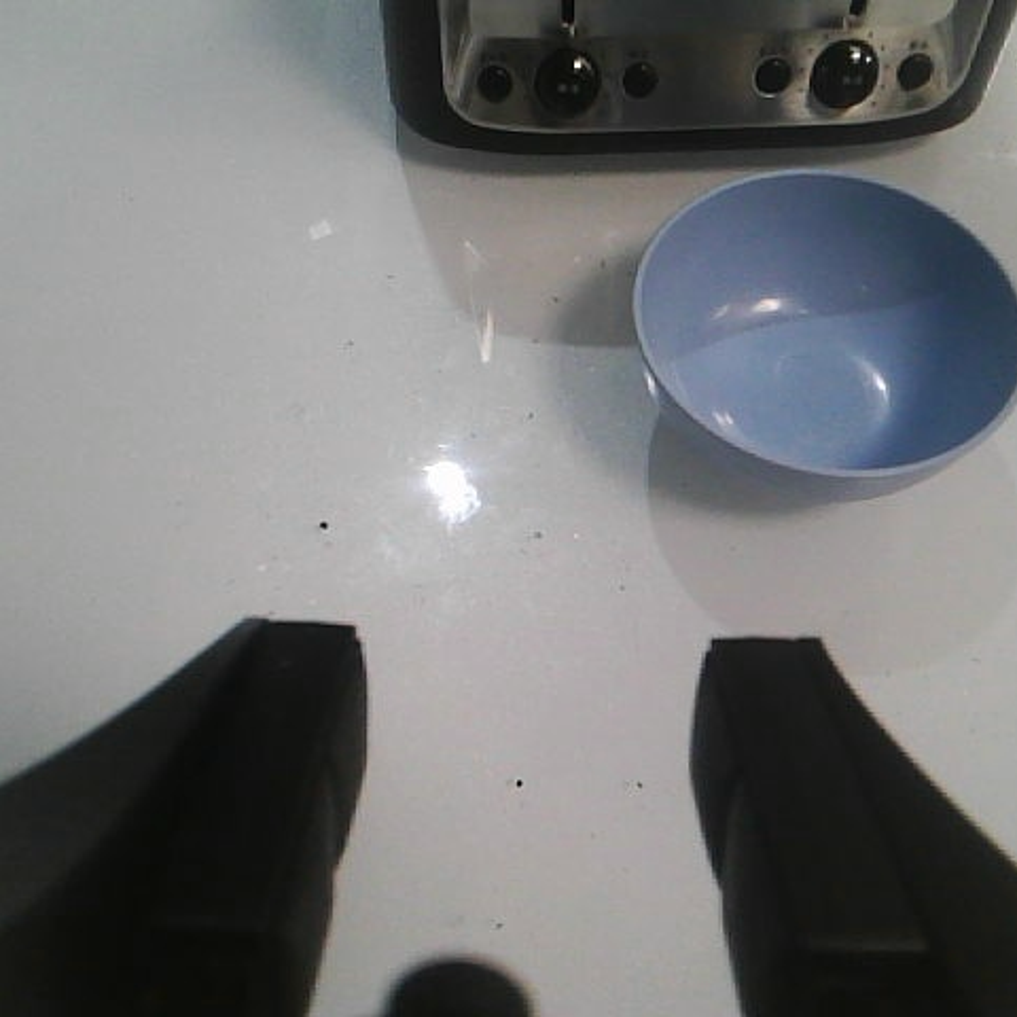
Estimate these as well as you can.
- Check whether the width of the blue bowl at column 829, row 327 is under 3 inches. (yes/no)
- No.
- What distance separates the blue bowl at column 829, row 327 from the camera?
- 42 centimeters or so.
